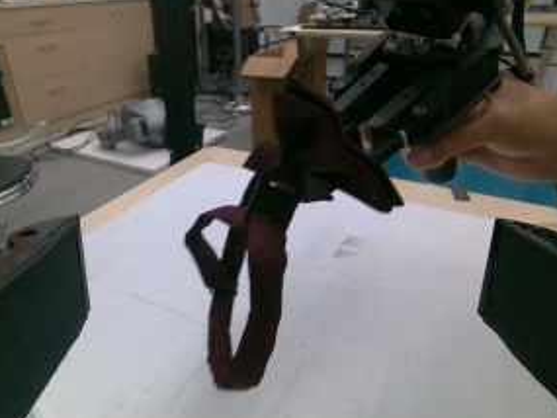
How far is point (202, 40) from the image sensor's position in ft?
12.085

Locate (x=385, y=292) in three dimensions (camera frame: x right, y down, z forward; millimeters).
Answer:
(105, 82, 430)

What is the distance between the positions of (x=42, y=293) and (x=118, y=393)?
286mm

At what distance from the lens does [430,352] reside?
36.3 centimetres

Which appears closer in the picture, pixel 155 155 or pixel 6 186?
pixel 6 186

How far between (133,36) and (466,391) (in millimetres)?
3470

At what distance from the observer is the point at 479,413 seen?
1.030 ft

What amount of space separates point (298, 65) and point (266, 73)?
0.193m

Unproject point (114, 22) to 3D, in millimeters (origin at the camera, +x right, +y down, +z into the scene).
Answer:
(-1210, -1374, 3017)

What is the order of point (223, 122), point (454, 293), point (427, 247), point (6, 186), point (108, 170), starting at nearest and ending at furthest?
point (454, 293) < point (427, 247) < point (6, 186) < point (108, 170) < point (223, 122)

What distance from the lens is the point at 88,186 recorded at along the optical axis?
2.137 meters

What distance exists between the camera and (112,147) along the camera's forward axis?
97.20 inches

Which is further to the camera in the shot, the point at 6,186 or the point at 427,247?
the point at 6,186

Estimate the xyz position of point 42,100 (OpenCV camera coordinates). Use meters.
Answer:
(-1.560, -0.716, 2.659)

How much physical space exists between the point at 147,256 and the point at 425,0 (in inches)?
14.50

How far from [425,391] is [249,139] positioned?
248.1 centimetres

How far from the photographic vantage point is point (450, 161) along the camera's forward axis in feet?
0.971

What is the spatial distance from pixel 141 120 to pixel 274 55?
0.847m

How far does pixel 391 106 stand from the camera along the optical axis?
0.235 meters

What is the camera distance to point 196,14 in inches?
140.40

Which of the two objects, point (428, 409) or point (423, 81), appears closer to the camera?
point (423, 81)

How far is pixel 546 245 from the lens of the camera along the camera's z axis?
0.268ft

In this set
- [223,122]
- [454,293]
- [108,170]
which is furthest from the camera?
[223,122]
